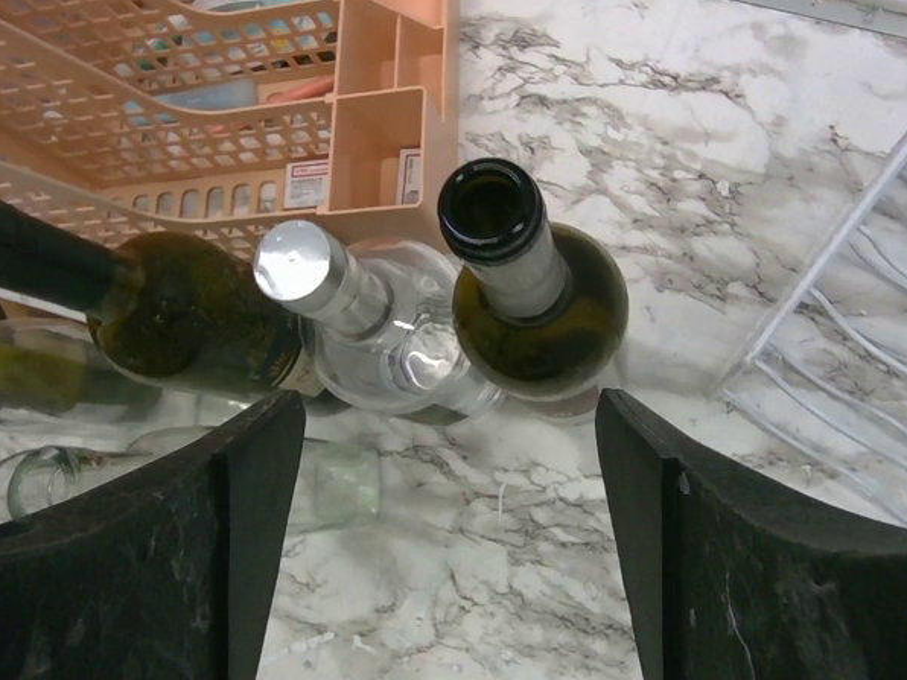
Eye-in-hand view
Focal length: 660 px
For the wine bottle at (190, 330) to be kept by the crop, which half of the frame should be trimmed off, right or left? right
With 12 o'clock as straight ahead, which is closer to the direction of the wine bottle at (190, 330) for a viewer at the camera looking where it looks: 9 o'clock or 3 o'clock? 9 o'clock
